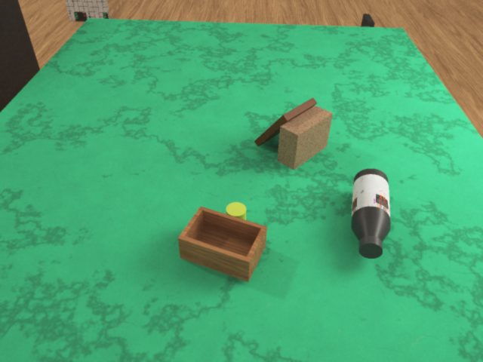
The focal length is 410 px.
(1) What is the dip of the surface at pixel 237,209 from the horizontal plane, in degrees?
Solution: 0°.
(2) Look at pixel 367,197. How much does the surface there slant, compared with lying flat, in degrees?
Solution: 21°.
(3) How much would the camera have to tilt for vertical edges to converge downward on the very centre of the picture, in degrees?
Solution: 50°.
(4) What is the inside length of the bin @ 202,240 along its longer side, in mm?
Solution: 86 mm.
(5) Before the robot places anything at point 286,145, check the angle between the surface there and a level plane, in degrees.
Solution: 90°.
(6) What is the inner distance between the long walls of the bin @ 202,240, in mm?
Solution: 52 mm.
